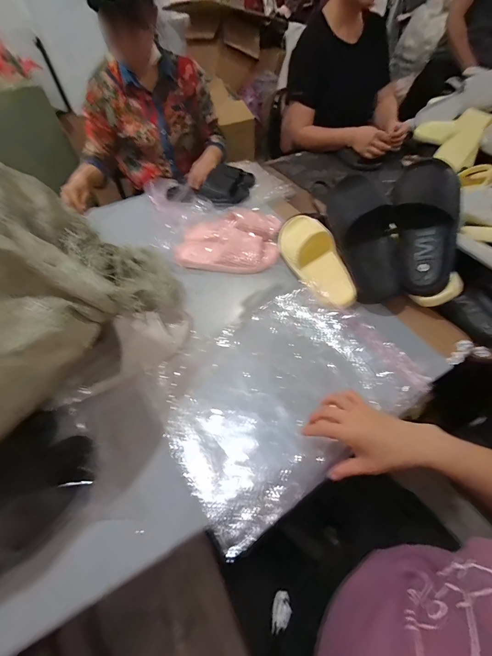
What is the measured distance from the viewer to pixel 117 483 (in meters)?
0.420

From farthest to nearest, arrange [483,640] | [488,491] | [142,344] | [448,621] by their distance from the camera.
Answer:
[142,344]
[488,491]
[448,621]
[483,640]

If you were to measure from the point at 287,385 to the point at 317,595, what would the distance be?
34.5 centimetres

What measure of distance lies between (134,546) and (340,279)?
21.83 inches

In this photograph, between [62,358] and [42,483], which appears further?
[42,483]

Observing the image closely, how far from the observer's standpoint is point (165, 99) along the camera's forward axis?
1044 millimetres

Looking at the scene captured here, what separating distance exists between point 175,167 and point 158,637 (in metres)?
1.580

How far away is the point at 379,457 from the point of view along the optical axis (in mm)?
346

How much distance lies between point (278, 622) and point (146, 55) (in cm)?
151.3

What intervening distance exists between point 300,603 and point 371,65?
1.636m

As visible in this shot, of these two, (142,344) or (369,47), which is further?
(369,47)

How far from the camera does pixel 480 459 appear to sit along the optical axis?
0.317 m

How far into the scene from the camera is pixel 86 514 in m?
0.379

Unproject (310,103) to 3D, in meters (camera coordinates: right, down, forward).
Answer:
(0.264, -0.912, 1.153)

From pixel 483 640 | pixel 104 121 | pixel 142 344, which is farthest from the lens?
pixel 104 121

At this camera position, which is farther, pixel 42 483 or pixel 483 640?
pixel 42 483

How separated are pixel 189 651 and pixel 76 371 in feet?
2.899

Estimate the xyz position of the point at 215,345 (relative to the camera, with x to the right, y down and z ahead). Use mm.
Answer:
(-60, 33, 551)

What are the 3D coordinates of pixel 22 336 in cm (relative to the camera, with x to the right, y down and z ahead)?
(-23.1, 0.9, 29.3)

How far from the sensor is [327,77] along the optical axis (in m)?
1.112

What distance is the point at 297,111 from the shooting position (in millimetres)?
1130

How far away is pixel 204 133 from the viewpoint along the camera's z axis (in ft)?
3.818

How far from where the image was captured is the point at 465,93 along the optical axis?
3.472 feet
